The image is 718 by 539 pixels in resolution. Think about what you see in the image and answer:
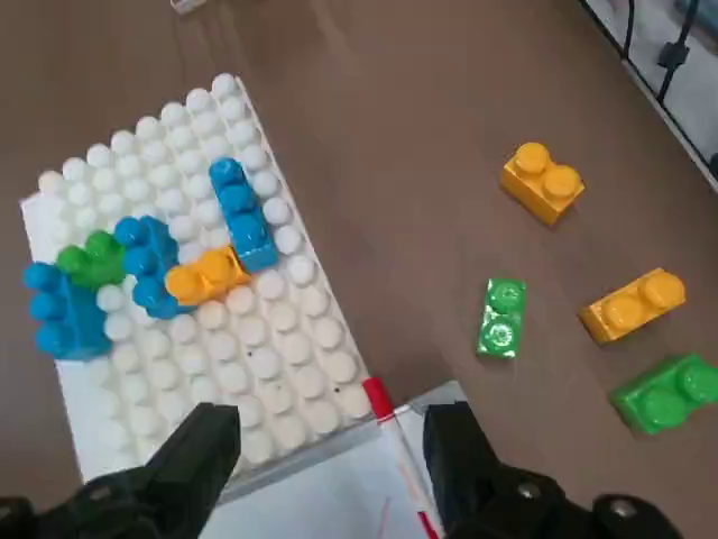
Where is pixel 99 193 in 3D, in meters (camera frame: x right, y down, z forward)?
(-0.285, -0.087, 0.466)

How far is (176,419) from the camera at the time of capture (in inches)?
15.22

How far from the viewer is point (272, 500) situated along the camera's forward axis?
1.197ft

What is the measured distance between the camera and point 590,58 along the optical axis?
0.422 metres

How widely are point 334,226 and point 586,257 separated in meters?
0.234

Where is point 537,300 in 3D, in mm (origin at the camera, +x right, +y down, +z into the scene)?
(155, 23, 383)

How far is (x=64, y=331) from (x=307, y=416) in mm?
230

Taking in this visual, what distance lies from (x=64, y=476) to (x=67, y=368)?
4.14 inches

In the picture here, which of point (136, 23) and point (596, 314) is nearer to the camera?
point (596, 314)

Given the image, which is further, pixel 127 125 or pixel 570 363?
pixel 127 125

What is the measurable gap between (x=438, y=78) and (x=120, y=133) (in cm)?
34.3

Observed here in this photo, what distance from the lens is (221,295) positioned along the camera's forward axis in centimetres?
40.3

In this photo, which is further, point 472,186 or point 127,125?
point 127,125

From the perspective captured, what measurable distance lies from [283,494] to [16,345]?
0.347m

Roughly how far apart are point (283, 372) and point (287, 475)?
3.38 inches

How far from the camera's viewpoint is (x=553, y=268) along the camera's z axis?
1.268 ft

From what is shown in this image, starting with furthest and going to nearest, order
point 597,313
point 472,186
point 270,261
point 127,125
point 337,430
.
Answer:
point 127,125, point 472,186, point 270,261, point 337,430, point 597,313

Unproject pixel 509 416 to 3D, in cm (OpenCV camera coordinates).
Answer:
(12.5, 12.1, 36.8)

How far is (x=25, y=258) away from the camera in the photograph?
0.492 meters

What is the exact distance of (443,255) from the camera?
0.408 meters

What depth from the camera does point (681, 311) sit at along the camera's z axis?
360mm

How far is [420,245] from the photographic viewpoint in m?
0.414

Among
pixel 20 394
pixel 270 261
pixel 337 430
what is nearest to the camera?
pixel 337 430
